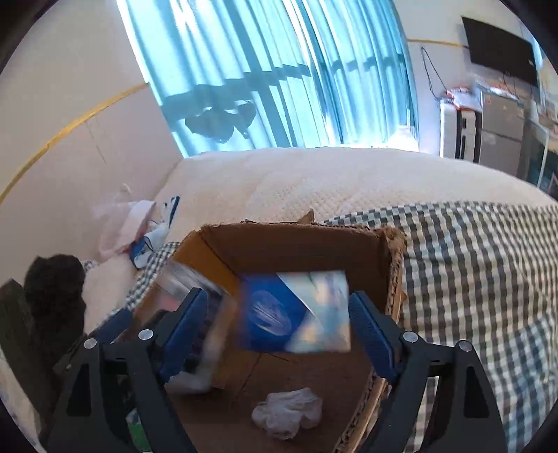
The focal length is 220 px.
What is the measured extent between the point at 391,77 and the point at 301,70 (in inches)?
32.15

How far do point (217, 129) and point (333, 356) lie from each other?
1160 mm

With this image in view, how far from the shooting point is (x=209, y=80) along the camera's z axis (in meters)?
0.90

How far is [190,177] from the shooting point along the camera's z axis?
68.3 cm

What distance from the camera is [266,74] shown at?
3.886 feet

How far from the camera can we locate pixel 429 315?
205 mm

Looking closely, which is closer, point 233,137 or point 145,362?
point 145,362

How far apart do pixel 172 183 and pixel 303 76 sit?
159.8 centimetres

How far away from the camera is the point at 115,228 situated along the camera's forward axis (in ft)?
1.81

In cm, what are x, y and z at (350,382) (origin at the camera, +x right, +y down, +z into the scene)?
(8.5, 17.5, 20.0)

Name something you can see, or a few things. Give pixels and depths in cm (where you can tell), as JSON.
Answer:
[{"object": "cardboard box", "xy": [299, 244], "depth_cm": 22.4}, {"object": "crumpled tissue", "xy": [287, 411]}, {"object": "checked cloth", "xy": [481, 264]}, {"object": "blue packet", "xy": [296, 309]}]

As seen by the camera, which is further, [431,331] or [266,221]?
[266,221]

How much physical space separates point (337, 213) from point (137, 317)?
0.34 meters

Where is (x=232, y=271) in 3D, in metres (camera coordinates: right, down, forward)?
(-0.080, 0.065, 0.361)

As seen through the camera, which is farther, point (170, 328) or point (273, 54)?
point (273, 54)

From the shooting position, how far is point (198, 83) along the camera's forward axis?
0.88 m

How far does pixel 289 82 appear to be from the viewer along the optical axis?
4.712 ft

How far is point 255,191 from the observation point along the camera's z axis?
501mm
